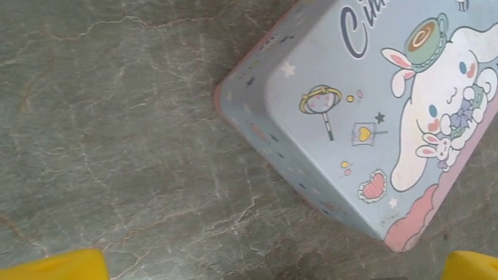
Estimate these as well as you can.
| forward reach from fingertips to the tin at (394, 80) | 95 mm |
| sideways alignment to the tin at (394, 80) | 59 mm right |
